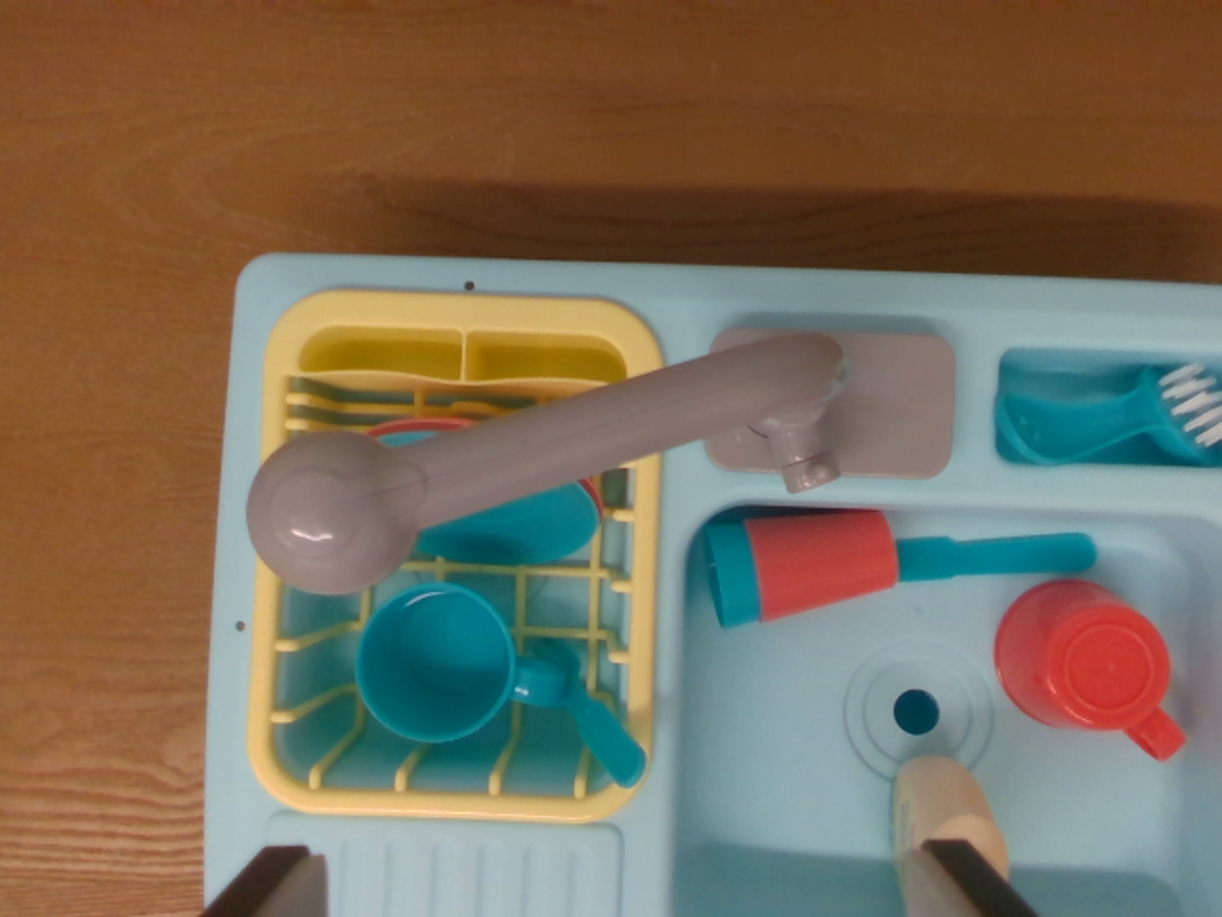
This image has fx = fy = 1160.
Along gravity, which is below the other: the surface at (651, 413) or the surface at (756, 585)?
The surface at (756, 585)
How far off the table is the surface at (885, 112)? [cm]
0.0 centimeters
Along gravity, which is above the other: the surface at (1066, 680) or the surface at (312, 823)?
The surface at (312, 823)
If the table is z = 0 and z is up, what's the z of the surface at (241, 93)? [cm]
0.0 centimeters
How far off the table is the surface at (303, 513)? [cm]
30.0 centimeters
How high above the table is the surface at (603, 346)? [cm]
10.3 centimeters
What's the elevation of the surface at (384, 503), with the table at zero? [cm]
29.6 centimeters
